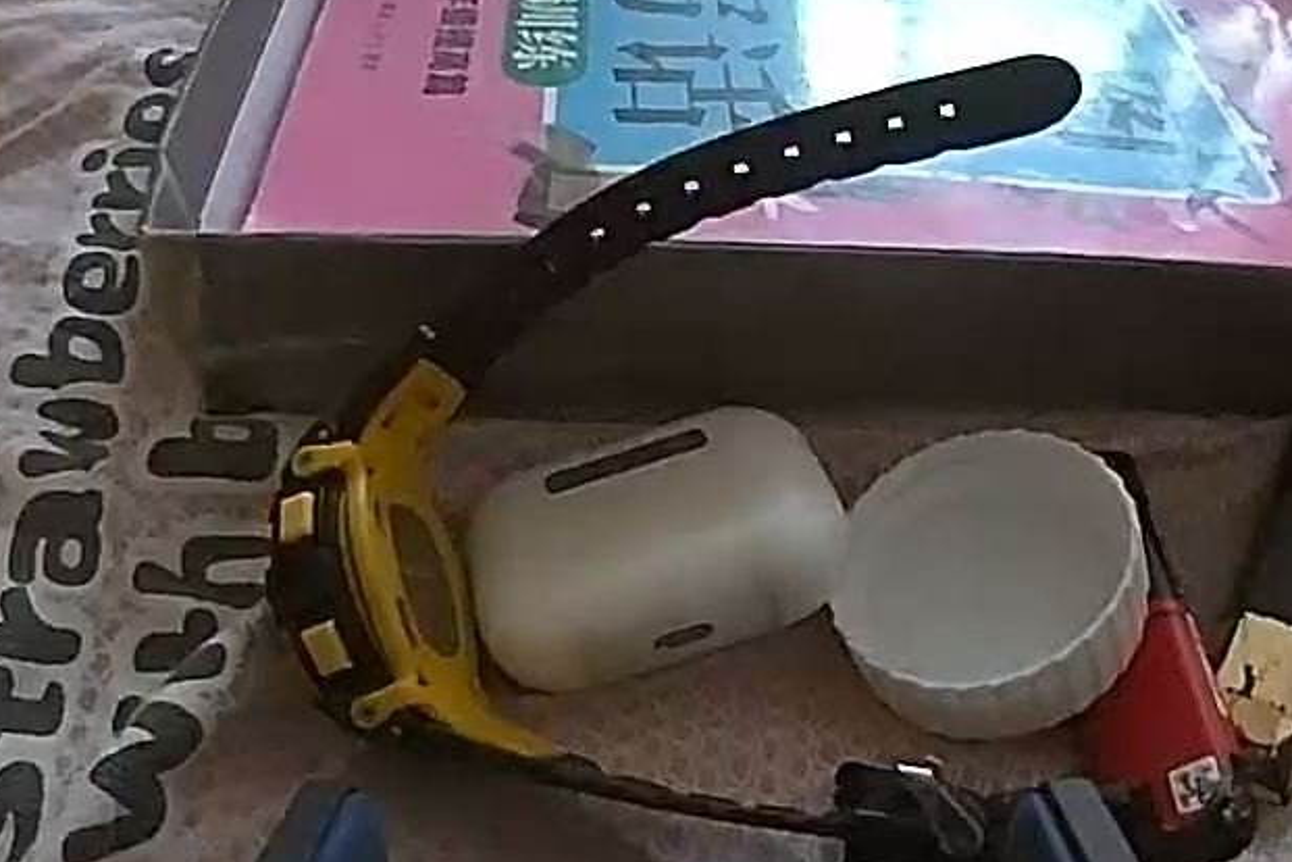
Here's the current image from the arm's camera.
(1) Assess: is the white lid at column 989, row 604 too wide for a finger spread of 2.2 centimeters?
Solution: Yes
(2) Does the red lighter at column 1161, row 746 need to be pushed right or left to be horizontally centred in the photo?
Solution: Left
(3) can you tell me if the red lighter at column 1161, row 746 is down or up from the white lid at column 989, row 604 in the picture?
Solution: Down
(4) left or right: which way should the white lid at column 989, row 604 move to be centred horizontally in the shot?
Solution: Left
